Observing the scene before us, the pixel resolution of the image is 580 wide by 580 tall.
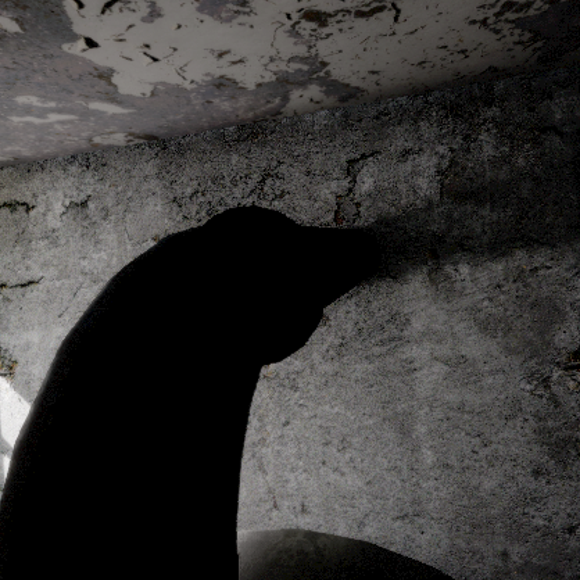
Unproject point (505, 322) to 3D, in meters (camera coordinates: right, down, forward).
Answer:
(2.31, 0.33, 4.75)

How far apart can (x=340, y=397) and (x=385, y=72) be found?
3.62 metres

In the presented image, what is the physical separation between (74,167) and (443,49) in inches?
201

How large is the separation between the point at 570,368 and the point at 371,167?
297 cm

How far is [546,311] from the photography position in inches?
182

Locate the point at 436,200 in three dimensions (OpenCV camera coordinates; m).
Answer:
(1.63, -1.01, 4.79)

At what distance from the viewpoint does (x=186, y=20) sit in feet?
9.17

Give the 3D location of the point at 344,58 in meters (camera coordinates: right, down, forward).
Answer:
(0.48, -2.01, 3.61)

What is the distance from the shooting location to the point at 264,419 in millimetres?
5749

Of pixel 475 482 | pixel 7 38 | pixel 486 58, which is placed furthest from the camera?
pixel 475 482

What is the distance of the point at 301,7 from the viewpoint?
2738 mm

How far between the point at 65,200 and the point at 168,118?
2380mm

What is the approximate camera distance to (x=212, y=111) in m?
4.76

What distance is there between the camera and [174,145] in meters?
5.68

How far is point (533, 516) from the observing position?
4.93 m

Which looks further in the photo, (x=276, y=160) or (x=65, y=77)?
(x=276, y=160)

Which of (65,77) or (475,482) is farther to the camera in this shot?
(475,482)

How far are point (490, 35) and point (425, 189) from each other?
5.73 ft

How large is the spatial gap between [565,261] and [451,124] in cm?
186

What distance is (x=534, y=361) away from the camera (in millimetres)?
4712

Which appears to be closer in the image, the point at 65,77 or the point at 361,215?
the point at 65,77

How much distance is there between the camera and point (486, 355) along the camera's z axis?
4851 millimetres

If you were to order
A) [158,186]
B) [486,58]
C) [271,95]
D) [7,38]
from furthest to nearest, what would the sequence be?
[158,186] > [271,95] > [486,58] > [7,38]
